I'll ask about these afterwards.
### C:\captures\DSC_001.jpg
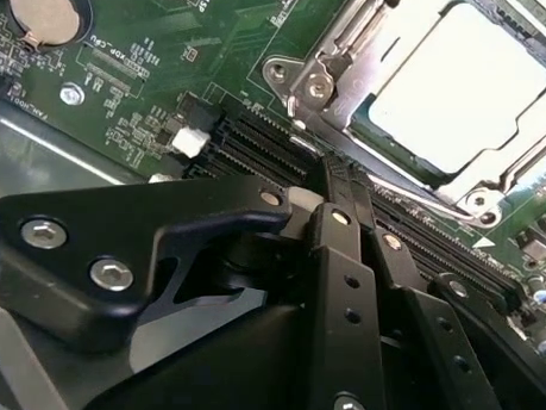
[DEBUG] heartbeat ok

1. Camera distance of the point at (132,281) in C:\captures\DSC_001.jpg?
0.072 meters
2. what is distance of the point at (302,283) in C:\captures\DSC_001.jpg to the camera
0.096 meters
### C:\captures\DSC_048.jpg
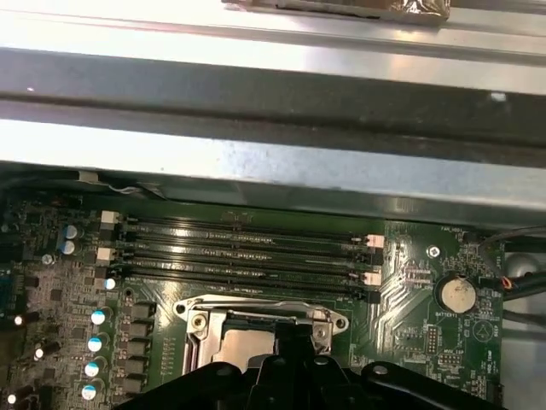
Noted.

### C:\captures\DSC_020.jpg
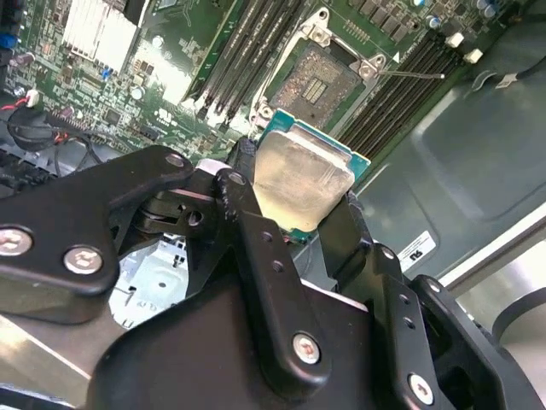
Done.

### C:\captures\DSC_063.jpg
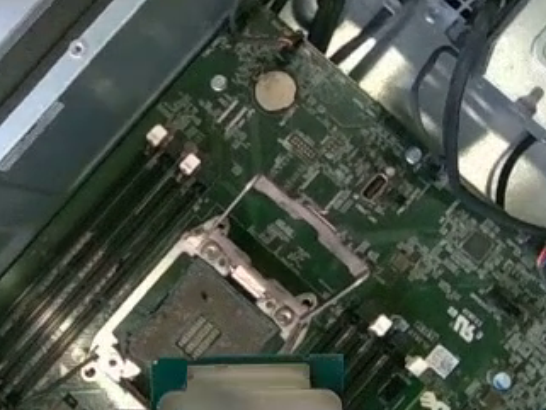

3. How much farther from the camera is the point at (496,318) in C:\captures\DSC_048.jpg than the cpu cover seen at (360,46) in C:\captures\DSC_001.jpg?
0.062 meters
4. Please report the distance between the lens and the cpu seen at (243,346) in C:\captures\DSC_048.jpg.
0.189 meters
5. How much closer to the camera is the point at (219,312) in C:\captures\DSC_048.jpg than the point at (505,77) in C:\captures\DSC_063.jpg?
0.063 meters
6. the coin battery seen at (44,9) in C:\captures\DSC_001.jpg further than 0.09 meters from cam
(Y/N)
Y
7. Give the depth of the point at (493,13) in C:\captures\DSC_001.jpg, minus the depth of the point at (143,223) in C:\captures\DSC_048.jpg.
-0.070 meters
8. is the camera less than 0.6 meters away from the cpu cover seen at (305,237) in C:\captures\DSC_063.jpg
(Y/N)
Y
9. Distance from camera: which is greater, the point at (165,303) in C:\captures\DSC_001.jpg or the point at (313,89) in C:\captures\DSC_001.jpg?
the point at (313,89) in C:\captures\DSC_001.jpg
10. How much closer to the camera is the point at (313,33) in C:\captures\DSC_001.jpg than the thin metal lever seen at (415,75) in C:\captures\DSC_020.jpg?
0.122 meters
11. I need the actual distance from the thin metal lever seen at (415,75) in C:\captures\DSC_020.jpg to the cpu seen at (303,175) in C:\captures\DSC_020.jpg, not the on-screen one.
0.182 meters
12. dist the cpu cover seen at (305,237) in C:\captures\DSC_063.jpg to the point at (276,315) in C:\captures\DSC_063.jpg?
0.040 meters
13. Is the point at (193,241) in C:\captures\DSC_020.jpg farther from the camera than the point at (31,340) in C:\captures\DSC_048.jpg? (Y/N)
N
